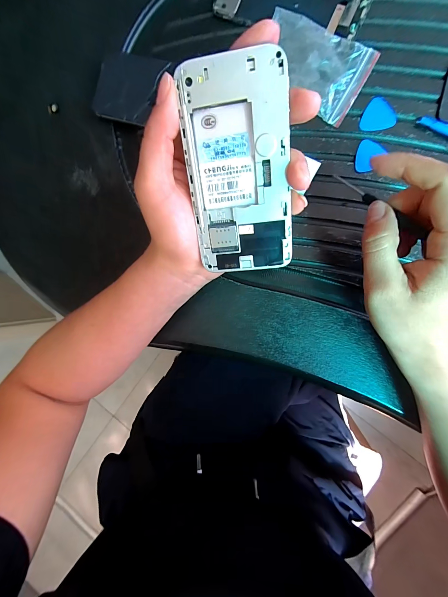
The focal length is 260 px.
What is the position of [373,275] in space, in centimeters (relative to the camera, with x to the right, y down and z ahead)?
(9.5, -1.4, 16.5)

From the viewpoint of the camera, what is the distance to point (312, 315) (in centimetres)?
25.7

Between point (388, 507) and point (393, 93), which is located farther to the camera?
point (388, 507)

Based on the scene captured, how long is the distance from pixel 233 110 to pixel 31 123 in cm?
29.3

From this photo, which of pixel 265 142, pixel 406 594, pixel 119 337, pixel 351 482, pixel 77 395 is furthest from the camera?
pixel 406 594

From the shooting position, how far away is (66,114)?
29.9cm

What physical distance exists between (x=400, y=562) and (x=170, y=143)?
1195 millimetres

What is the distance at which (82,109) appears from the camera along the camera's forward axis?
0.298 m

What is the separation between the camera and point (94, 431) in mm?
986

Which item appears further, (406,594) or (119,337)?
(406,594)

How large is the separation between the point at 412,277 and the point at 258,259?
94 mm

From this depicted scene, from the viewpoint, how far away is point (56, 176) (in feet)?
0.984

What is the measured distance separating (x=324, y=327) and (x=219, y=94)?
0.676ft

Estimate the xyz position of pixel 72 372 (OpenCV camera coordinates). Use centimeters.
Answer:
(-14.4, 7.1, 24.6)

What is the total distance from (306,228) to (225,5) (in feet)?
0.809

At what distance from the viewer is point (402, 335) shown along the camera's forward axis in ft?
0.562

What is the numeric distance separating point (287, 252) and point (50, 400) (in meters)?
0.261

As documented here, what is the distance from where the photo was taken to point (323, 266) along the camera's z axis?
0.259 meters

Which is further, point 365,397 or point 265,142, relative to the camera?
point 365,397

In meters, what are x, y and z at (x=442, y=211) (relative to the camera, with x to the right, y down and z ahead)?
(0.119, -0.047, 0.142)

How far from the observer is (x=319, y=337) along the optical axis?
0.256m

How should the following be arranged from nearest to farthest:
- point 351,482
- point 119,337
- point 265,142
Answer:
point 265,142
point 119,337
point 351,482

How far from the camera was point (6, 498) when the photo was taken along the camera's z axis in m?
0.179
